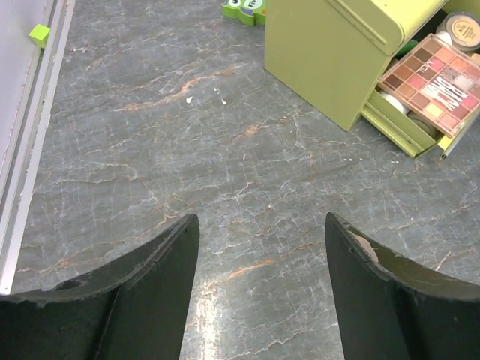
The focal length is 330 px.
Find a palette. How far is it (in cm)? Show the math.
Pixel: (439, 84)
Edge pixels: (405, 56), (479, 111)
Size in the image = √((479 - 405)² + (111 - 56)²) = 92 px
Actual size ≈ 10.4 cm
Distance from the camera = focal length × actual size / size in the image = 330 × 10.4 / 92 = 37.3 cm
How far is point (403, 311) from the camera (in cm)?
6.8
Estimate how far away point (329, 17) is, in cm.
30.7
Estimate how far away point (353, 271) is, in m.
0.102
